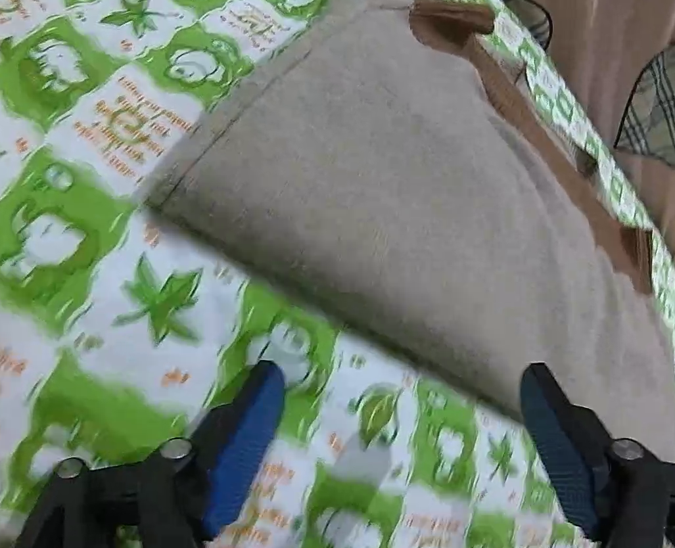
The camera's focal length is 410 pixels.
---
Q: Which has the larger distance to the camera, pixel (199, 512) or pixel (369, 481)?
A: The more distant is pixel (369, 481).
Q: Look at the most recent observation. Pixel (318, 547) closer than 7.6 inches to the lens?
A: Yes
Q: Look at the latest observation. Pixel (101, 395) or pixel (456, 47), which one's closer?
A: Pixel (101, 395), I think.
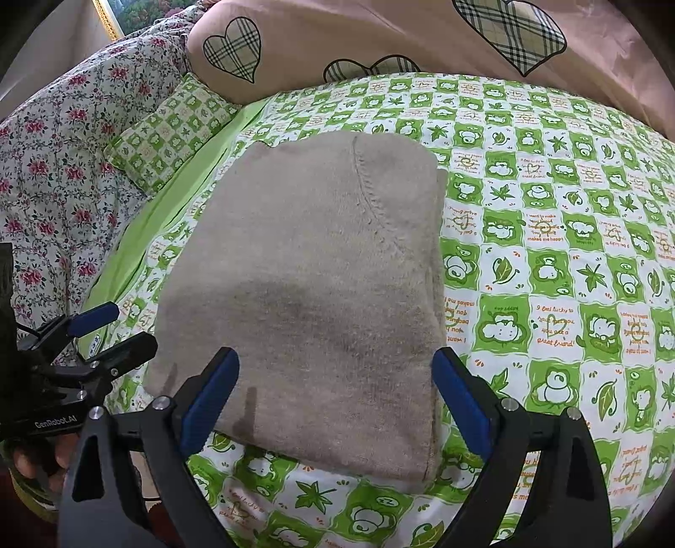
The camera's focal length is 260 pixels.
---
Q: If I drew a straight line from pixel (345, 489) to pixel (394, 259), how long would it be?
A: My estimate is 6 inches.
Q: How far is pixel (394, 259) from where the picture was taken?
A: Its depth is about 6 inches.
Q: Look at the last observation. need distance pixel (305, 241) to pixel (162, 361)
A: I'd say 6 inches.
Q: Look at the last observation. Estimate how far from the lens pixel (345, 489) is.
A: It's about 5 inches away.
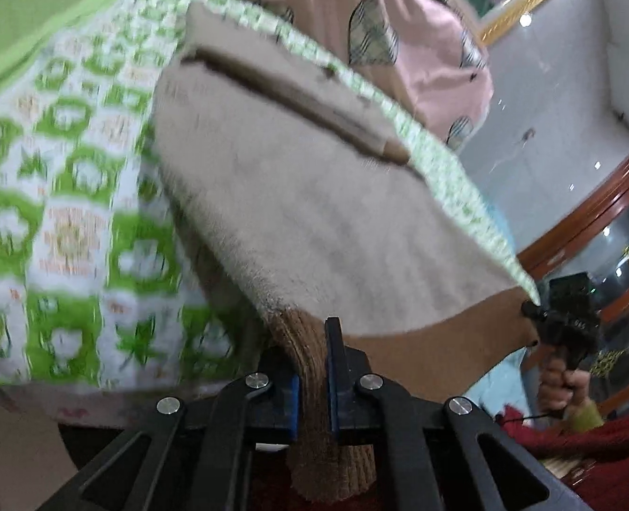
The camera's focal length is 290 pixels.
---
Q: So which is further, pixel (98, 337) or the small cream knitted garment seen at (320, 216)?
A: That would be the small cream knitted garment seen at (320, 216).
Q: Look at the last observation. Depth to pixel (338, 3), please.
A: I'd estimate 21 inches.
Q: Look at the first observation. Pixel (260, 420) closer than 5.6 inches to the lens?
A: Yes
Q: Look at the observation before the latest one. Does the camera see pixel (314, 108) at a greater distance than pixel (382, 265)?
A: Yes
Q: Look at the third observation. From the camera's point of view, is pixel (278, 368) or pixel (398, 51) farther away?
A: Pixel (398, 51) is farther.
